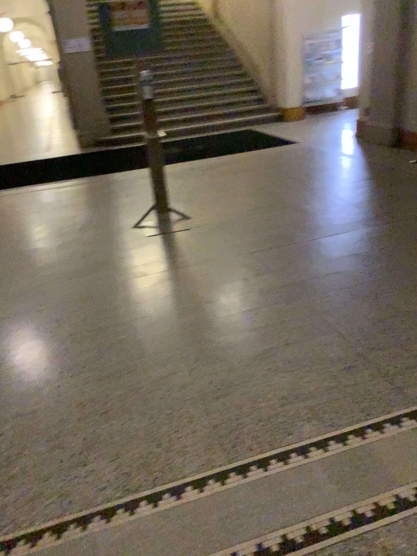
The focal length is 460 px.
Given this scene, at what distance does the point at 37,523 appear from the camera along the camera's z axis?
1549 millimetres

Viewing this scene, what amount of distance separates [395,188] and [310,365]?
2994mm

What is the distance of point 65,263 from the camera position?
3617mm

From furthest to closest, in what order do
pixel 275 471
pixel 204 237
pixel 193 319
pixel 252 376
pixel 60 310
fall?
pixel 204 237 > pixel 60 310 > pixel 193 319 > pixel 252 376 > pixel 275 471

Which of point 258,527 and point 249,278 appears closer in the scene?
point 258,527

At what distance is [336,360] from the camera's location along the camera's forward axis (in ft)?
7.17

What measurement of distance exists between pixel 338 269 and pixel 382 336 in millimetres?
801

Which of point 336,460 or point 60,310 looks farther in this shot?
point 60,310

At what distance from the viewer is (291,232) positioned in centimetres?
374

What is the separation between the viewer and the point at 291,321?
253 centimetres

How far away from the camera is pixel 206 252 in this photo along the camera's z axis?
3.53 metres

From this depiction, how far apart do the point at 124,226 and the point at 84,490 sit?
9.62 feet

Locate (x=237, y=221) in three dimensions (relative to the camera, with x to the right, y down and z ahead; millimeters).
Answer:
(260, -449, 4094)

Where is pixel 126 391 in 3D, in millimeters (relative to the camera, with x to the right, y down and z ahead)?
(-378, 551, 2129)

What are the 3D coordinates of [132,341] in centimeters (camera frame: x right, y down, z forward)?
(-41, 38, 251)

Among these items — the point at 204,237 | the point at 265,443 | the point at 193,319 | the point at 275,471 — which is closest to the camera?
the point at 275,471

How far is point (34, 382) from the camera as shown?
2258 millimetres

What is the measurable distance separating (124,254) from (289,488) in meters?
2.45

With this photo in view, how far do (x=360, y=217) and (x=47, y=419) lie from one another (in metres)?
2.98

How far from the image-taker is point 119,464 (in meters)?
1.73

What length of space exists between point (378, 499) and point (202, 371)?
97 cm

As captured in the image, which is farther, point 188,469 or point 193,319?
point 193,319

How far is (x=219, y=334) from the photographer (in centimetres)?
249
